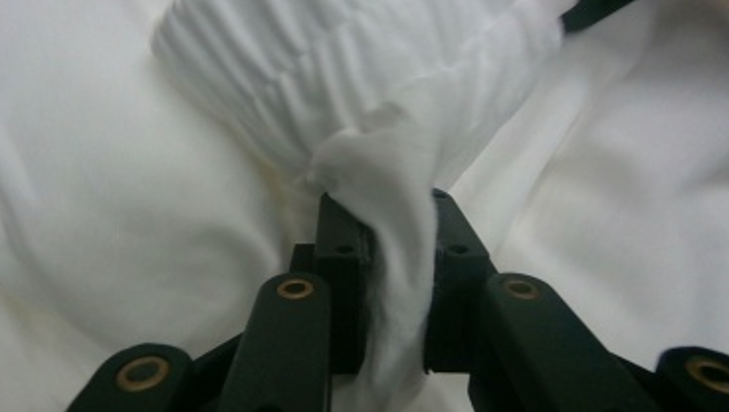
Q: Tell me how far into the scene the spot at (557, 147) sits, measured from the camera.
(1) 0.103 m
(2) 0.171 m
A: 2
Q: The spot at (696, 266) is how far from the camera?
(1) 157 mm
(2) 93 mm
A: 1
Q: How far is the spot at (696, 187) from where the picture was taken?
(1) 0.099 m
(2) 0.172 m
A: 2
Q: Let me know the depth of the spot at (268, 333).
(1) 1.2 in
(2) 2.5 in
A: 2
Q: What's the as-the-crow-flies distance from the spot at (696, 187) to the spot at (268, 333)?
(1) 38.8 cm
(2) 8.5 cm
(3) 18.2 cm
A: 3
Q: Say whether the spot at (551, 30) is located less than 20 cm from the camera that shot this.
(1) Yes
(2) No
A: 1
